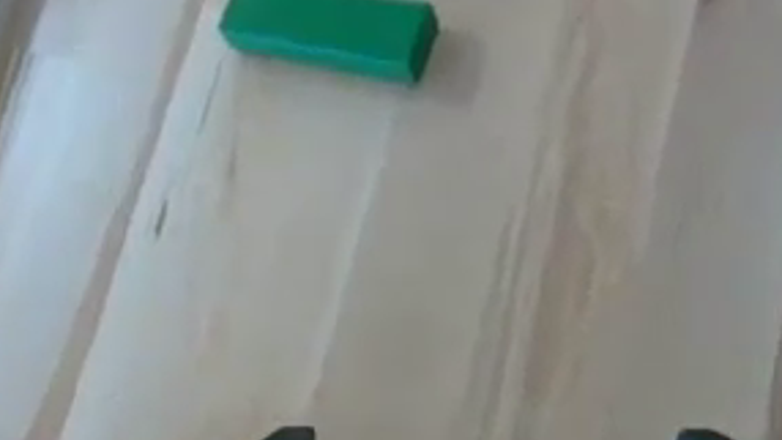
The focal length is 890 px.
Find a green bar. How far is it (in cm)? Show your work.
Position in the image: (329, 28)
Opposite edges: (224, 11), (432, 46)
Span in the image = √((432 - 224)² + (46 - 11)²) = 211 px
Real span ≈ 7.7 cm
Distance from the camera = focal length · real span / span in the image = 890 · 7.7 / 211 = 32.5 cm
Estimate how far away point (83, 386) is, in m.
0.310
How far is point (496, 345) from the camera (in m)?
0.278
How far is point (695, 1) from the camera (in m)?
0.288
